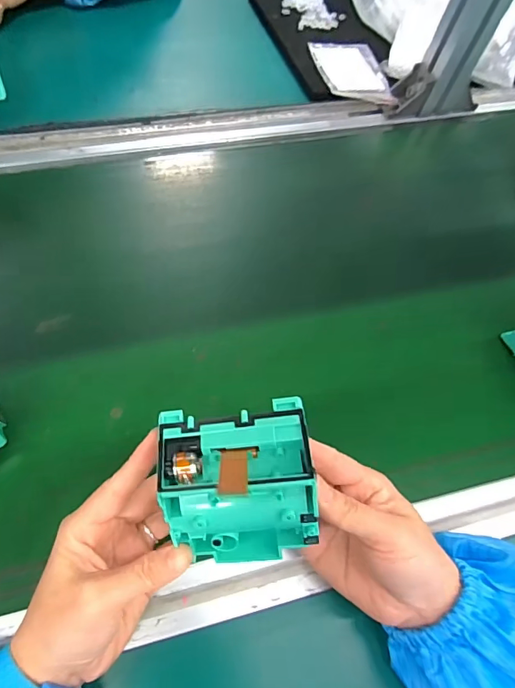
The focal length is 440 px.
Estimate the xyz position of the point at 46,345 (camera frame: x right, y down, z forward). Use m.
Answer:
(-0.178, 0.005, 0.345)

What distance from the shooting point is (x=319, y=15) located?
661 millimetres

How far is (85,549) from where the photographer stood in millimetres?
208

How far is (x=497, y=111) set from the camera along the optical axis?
642 millimetres

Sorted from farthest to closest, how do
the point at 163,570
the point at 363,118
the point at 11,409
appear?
the point at 363,118 > the point at 11,409 > the point at 163,570

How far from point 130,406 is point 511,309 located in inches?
13.77

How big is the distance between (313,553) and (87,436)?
0.581ft

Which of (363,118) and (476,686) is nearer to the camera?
(476,686)

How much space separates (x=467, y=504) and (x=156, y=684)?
348 millimetres

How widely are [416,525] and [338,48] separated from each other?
1.960 ft

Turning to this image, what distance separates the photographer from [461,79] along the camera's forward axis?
0.57m

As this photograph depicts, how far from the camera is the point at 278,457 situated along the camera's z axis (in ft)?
0.70

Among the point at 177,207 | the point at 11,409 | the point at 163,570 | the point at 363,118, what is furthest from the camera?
the point at 363,118

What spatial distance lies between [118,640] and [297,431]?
15.0 cm

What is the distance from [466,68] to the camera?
56.5 centimetres

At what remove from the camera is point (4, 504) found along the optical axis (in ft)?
0.88

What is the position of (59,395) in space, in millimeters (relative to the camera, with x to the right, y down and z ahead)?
(-155, 43, 318)

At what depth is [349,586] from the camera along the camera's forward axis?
250 mm

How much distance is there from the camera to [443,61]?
55.6 cm

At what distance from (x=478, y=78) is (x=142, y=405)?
58.1 centimetres

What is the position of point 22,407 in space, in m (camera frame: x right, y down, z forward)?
(-0.180, 0.051, 0.305)

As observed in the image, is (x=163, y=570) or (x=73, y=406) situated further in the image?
(x=73, y=406)
